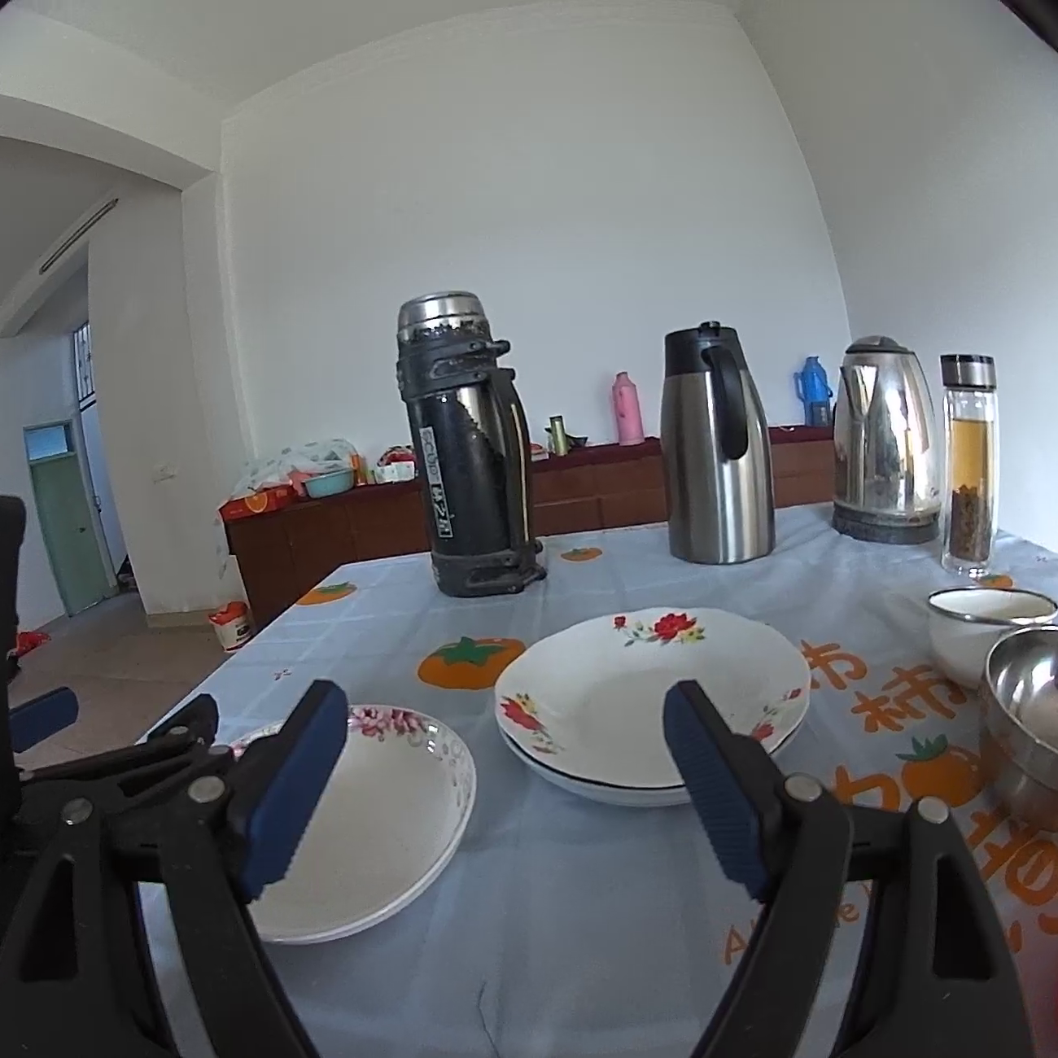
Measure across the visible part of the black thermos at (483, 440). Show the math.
Physical size: about 12.2 cm
Edges: (415, 454), (527, 432)
Apparent size = sqrt((527 - 415)^2 + (454 - 432)^2) = 114 px
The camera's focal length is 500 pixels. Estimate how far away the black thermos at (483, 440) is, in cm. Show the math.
Depth = focal length * physical size / apparent size = 500 * 12.2 / 114 = 53.5 cm
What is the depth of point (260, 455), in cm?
280.6
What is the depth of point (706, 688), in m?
0.287
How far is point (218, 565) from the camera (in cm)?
287.8
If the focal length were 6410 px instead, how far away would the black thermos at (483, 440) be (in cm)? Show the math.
Depth = focal length * physical size / apparent size = 6410 * 12.2 / 114 = 686.0 cm
